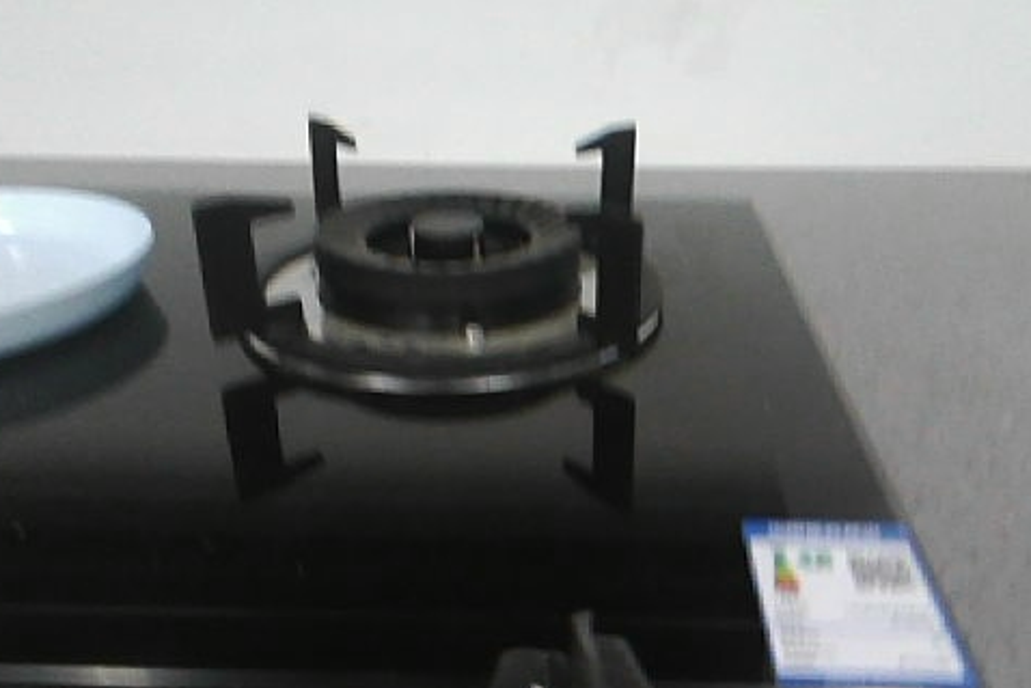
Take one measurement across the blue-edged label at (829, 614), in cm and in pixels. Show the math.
True size ~ 4.7 cm
Opposite edges: (760, 614), (950, 614)
Size in the image = 950 - 760 = 190 px
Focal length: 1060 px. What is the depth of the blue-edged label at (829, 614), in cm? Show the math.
Distance = focal length * true size / size in the image = 1060 * 4.7 / 190 = 26.2 cm
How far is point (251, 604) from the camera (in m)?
0.268
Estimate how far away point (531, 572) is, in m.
0.279
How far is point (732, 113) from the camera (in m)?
0.687
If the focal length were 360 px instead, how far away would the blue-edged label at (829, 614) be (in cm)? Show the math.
Distance = focal length * true size / size in the image = 360 * 4.7 / 190 = 8.9 cm
